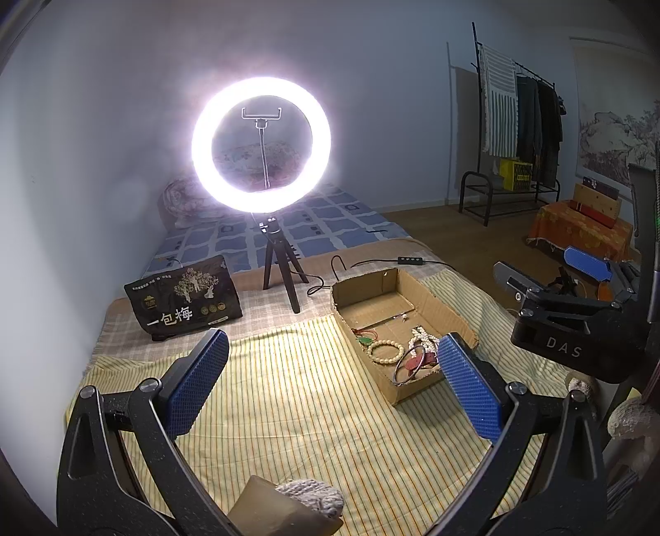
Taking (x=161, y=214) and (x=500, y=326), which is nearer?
(x=500, y=326)

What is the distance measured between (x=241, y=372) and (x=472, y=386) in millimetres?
409

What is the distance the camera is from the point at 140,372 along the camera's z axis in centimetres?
36.2

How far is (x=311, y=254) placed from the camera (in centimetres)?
79.4

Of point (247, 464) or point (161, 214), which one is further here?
point (161, 214)

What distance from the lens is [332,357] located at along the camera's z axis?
41.8cm

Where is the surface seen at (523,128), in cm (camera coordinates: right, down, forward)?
(170.5, -116.3, 152.4)

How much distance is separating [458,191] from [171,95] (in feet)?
8.139

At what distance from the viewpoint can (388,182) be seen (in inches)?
75.85

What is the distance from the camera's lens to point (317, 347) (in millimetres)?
441

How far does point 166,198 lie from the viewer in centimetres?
100.6

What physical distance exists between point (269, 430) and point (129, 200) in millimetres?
940

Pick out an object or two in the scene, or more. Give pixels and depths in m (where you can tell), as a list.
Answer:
- tripod (261,142)
- dark ring (408,365)
- black snack bag (186,301): 0.462 m
- bead bracelet (386,351)

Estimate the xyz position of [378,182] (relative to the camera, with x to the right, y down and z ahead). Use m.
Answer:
(0.375, -0.607, 1.905)

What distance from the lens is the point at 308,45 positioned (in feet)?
4.120

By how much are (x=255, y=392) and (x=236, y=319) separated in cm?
20.2

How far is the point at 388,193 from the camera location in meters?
1.977

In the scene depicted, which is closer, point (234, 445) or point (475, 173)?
point (234, 445)
